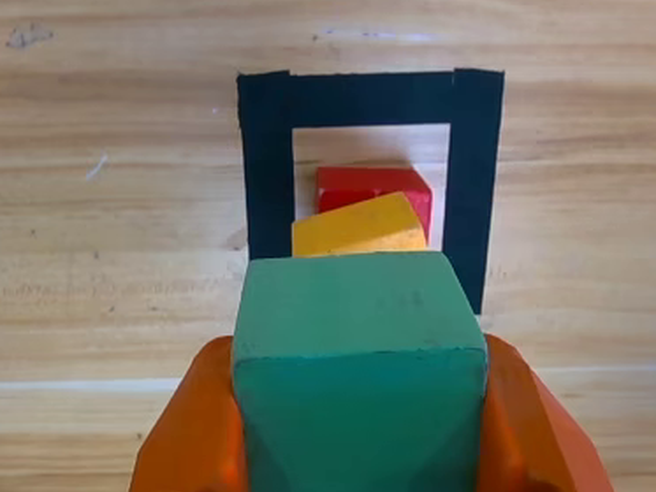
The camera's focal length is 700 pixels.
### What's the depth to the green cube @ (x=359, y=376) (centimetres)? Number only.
11.4

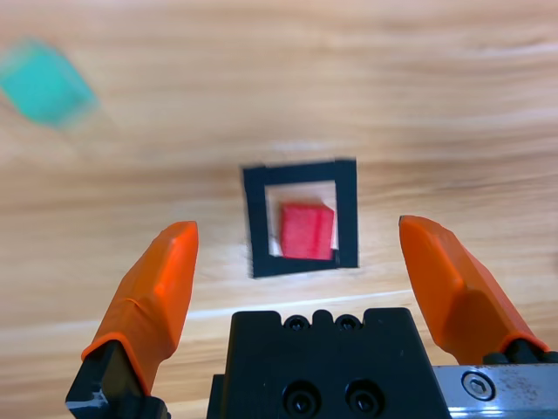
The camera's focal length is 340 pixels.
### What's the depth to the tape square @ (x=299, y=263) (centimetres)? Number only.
31.7

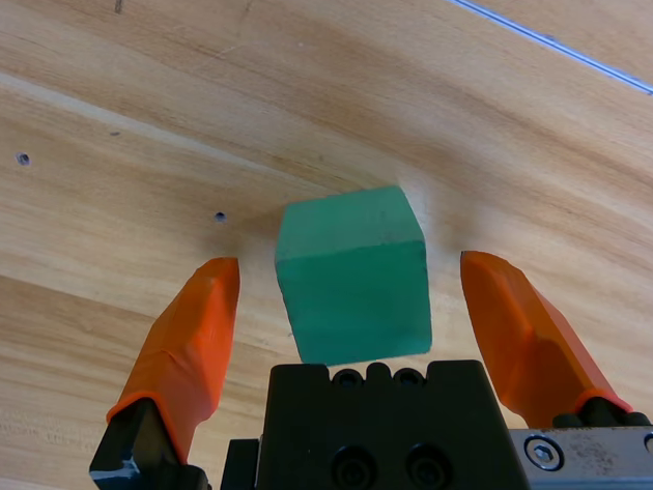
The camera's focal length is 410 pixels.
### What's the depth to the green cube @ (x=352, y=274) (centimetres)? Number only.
11.1

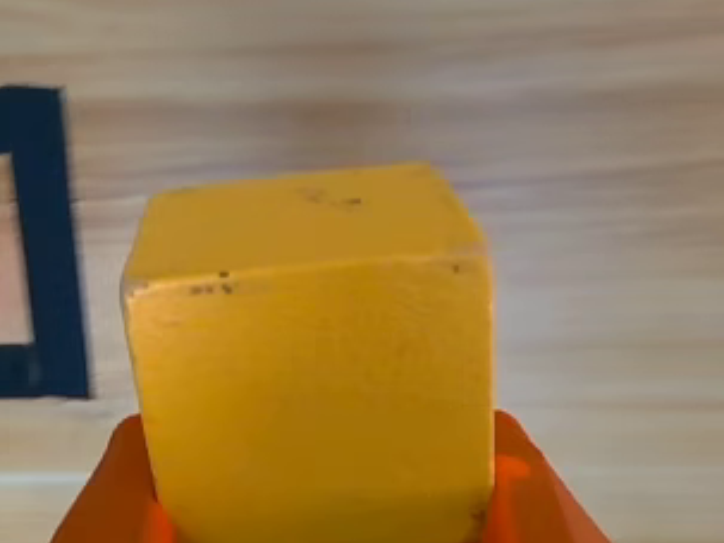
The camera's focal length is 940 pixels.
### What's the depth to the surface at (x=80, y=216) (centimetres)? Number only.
29.8

